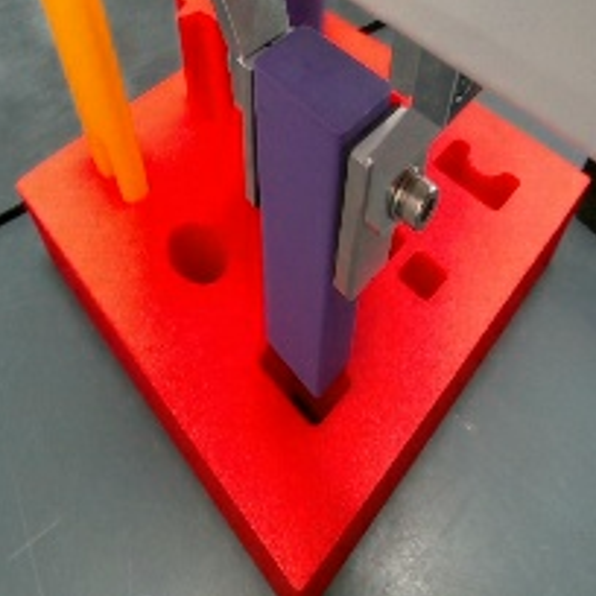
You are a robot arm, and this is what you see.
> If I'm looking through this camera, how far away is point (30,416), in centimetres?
24.1 cm
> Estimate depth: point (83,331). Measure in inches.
10.5 in
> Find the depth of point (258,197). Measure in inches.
6.1 in
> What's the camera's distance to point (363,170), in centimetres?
11.0 cm
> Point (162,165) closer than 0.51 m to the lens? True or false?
true
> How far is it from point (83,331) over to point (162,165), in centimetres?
8.8 cm
